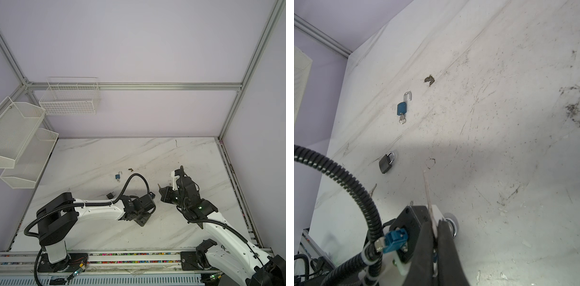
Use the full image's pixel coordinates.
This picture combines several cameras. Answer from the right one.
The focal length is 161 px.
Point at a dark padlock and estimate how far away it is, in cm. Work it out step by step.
Position in the image: (385, 163)
Endpoints: (380, 169), (394, 154)
Apparent size = sqrt((394 - 380)^2 + (169 - 154)^2) = 21 px
Actual size ≈ 4.7 cm
Depth = focal length * actual size / apparent size = 161 * 4.7 / 21 = 36.0 cm
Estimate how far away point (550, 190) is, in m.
0.18
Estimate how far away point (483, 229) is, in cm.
21.6
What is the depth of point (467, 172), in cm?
24.9
